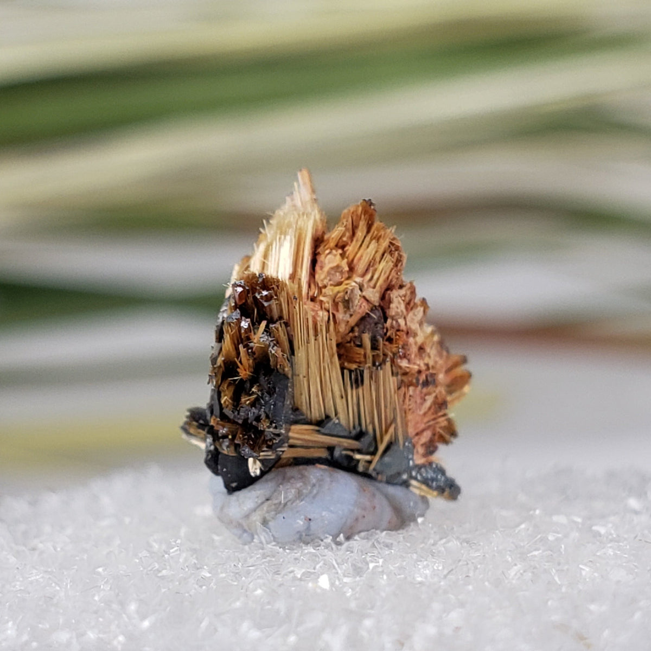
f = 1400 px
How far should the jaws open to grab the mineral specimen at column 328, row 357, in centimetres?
About 1.5 centimetres.
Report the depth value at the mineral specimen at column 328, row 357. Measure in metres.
About 0.068 metres.
